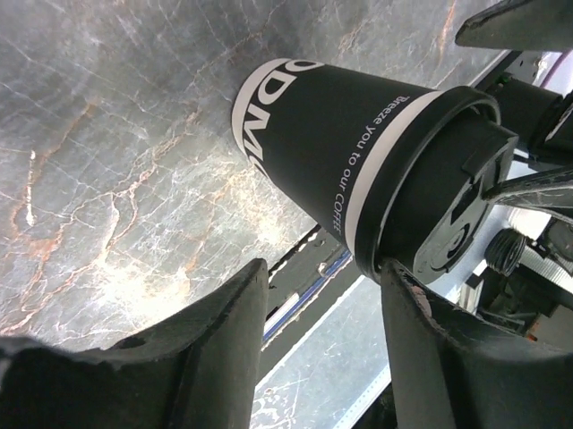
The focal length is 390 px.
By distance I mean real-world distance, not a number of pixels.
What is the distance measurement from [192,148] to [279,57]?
0.067 meters

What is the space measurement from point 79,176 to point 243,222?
103mm

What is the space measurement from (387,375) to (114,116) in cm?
68.7

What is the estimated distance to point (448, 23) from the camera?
28.6 centimetres

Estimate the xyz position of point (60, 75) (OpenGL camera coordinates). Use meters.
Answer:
(-0.083, 0.051, -0.151)

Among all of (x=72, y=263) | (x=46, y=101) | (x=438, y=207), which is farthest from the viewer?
(x=72, y=263)

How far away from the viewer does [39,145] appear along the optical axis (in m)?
0.159

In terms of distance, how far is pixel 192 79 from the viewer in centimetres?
18.3

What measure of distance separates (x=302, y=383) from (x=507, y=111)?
0.370 metres

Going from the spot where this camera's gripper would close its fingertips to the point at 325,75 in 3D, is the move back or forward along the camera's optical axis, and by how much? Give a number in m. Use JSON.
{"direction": "forward", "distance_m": 0.022}

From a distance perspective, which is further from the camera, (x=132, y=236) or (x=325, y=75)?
(x=132, y=236)

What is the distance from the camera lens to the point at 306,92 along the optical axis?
6.60 inches

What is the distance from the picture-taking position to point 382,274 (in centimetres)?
13.2

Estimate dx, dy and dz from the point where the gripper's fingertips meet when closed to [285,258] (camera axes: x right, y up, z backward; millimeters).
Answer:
(-14, -16, -157)

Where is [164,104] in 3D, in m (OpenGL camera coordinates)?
(-0.055, 0.050, -0.181)

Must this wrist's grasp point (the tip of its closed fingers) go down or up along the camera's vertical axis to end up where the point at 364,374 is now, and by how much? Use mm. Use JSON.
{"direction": "down", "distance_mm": 238}

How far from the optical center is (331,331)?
428 millimetres

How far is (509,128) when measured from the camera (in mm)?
355

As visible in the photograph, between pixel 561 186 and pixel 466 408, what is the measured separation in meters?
0.121

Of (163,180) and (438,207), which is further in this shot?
(163,180)

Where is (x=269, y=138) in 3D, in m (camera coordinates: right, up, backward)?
(-0.007, 0.034, -0.176)

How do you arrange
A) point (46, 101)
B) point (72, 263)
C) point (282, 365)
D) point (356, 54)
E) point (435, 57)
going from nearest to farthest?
point (46, 101) → point (72, 263) → point (356, 54) → point (435, 57) → point (282, 365)

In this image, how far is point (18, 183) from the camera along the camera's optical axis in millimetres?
161

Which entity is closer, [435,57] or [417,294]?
[417,294]

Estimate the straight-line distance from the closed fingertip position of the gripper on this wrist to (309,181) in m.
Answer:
0.033

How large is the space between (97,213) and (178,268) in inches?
2.55

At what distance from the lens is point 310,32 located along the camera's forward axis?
0.211 meters
